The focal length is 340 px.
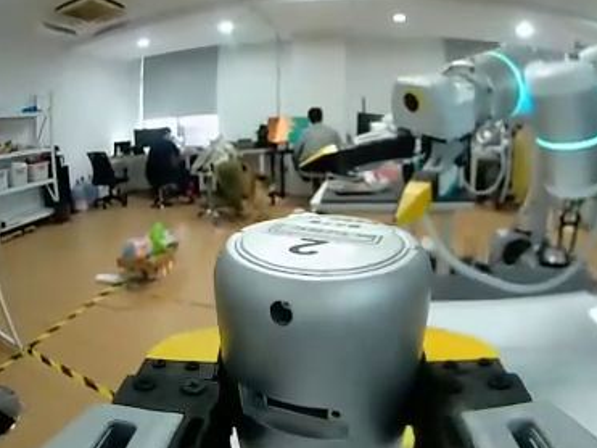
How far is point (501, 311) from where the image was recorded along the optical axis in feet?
1.532

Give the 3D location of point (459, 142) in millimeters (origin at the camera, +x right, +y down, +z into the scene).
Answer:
(173, -85, 330)

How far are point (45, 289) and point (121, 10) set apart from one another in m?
3.181

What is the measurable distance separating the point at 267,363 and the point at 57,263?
10.871ft

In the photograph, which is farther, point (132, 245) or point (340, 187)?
point (132, 245)

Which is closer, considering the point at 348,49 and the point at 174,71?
the point at 348,49

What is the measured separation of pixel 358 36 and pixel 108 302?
4.541 meters

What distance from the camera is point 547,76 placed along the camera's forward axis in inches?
11.66

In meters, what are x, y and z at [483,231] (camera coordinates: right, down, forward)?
(1.835, 0.113, 3.055)

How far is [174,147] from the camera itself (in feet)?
14.833

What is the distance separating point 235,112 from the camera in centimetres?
492.4

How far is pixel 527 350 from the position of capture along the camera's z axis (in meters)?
0.365

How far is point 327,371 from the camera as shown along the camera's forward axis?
2.59 inches

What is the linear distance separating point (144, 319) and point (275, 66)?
160.63 inches

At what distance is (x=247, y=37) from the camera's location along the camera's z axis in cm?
452.2

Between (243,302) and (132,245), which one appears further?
(132,245)

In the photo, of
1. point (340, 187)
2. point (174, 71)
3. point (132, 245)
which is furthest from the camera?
point (174, 71)

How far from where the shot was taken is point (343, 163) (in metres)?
0.391

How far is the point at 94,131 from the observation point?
4.450 meters

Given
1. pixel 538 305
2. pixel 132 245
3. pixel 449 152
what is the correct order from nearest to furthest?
pixel 449 152, pixel 538 305, pixel 132 245

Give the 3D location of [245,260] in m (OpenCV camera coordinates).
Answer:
(-0.011, 0.008, 0.070)

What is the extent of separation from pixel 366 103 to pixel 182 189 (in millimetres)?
2978

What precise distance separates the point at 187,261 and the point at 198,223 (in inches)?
45.05
